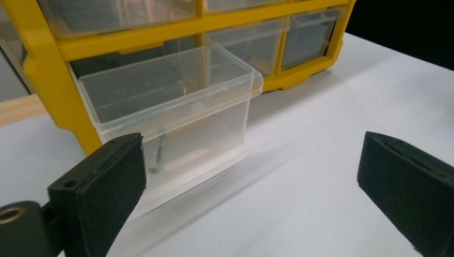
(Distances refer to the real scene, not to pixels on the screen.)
As the crow flies, the point at (166, 107) to the point at (354, 245) is 18.3 centimetres.
Looking through the camera, the point at (283, 52) is about 32.4 centimetres away.
Seen from the camera, the point at (8, 179) lies at a depth of 22.1 centimetres.
The distance between the lens and the point at (177, 237) is 18.8 centimetres.
